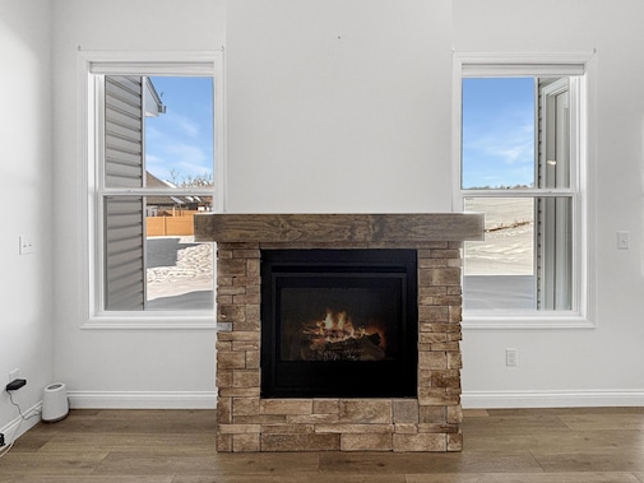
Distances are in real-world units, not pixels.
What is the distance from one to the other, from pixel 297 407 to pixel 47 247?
1.89m

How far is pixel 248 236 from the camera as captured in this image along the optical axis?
298 centimetres

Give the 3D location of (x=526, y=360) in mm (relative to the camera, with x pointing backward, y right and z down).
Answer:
(-3774, 1339, 778)

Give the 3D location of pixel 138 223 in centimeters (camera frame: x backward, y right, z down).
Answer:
(-394, -123, -12)

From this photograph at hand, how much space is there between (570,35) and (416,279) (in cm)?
197

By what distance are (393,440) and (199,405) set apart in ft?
4.48

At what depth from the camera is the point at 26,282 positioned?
3.44 metres

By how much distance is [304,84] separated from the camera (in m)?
3.15

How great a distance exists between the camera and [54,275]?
12.3 ft

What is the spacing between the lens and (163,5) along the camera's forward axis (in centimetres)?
369

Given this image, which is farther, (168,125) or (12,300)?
(168,125)

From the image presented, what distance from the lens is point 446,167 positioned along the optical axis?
3137 millimetres

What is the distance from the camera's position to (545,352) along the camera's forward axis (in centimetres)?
377

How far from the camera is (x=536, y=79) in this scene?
392 cm

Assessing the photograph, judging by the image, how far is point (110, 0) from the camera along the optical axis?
3688mm

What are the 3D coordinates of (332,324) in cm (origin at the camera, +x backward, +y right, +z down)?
(-320, 6, 46)

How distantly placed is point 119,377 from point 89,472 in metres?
0.98

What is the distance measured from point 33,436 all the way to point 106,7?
262 cm

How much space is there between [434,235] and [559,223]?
4.81ft

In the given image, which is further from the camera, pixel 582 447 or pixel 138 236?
pixel 138 236
